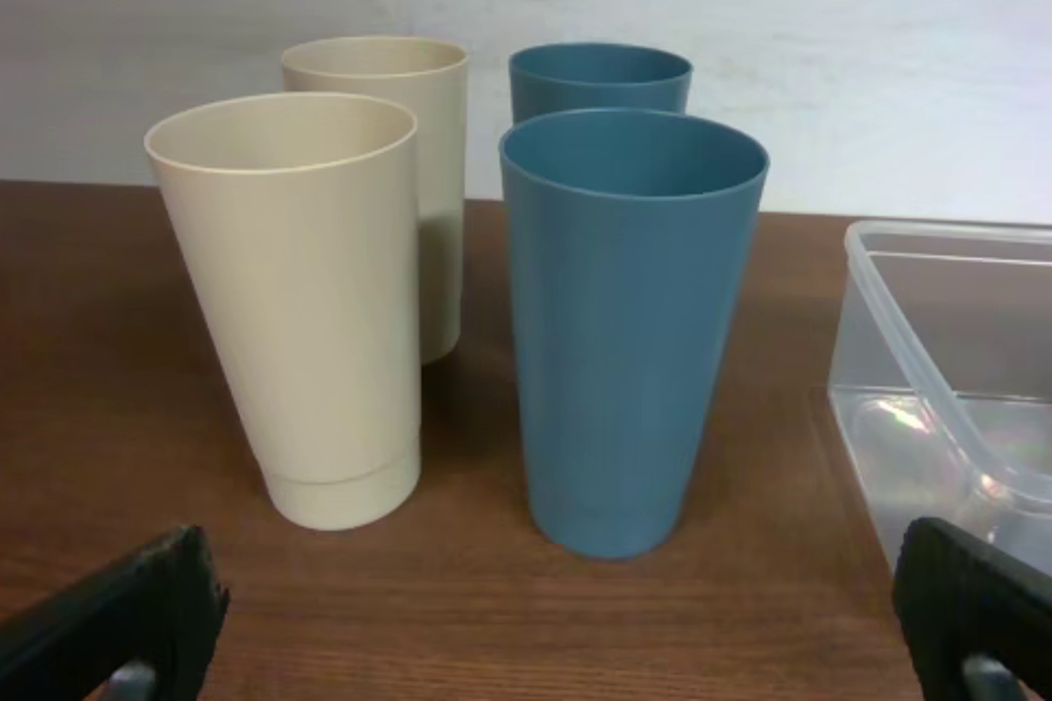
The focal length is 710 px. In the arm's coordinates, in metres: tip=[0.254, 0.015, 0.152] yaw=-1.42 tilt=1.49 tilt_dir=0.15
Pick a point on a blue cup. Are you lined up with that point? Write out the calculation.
Blue cup: pixel (638, 339)
Going straight down, the gripper lands: below the image
Gap right in the image: about 0.026 m
Gap up in the image: about 0.127 m
Image right, in the arm's axes = (cos(yaw), sin(yaw)) = (cos(-1.42), sin(-1.42)) = (0.150, -0.989)
Image up, in the arm's axes = (-sin(yaw), cos(yaw)) = (0.989, 0.150)
Move = gap right * image right + gap up * image up = 0.026 * (0.150, -0.989) + 0.127 * (0.989, 0.150) = (0.130, -0.007) m
Goal = tip + move = (0.254, 0.015) + (0.130, -0.007) = (0.384, 0.008) m
Distance to move = sqrt(0.130^2 + (-0.007)^2) = 0.130 m
Lined up (within 0.02 m)? 0.130 >= 0.02, so no
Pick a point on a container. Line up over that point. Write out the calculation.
Container: pixel (1046, 374)
Going straight down, the gripper lands: below the image
Gap right in the image: about 0.269 m
Gap up in the image: about 0.246 m
Image right, in the arm's axes = (cos(yaw), sin(yaw)) = (cos(-1.42), sin(-1.42)) = (0.150, -0.989)
Image up, in the arm's axes = (-sin(yaw), cos(yaw)) = (0.989, 0.150)
Move = gap right * image right + gap up * image up = 0.269 * (0.150, -0.989) + 0.246 * (0.989, 0.150) = (0.284, -0.229) m
Goal = tip + move = (0.254, 0.015) + (0.284, -0.229) = (0.538, -0.214) m
Distance to move = sqrt(0.284^2 + (-0.229)^2) = 0.365 m
Lined up before the move (within 0.02 m)? 0.365 >= 0.02, so no
